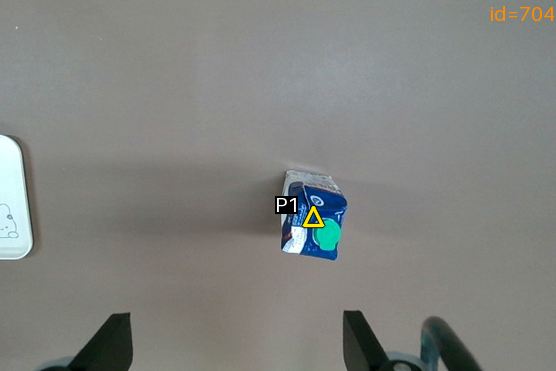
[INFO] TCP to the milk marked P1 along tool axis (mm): 252
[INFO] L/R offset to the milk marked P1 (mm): 73 right
